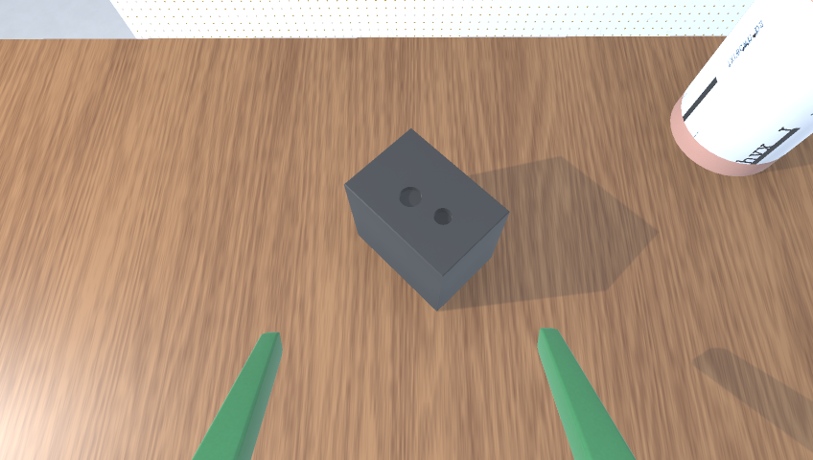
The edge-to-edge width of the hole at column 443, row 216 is 9 mm.
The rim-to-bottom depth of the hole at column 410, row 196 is 3 mm.
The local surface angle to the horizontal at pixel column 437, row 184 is 0°.
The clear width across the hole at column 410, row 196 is 11 mm.
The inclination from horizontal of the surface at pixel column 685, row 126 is 89°.
